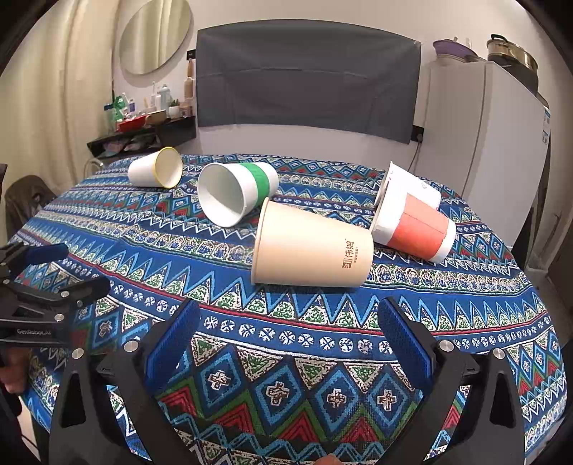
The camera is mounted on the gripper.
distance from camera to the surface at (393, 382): 113mm
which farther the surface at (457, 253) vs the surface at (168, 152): the surface at (168, 152)
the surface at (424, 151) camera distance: 905mm
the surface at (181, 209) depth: 283mm
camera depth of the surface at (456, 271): 202mm
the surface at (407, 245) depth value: 205mm
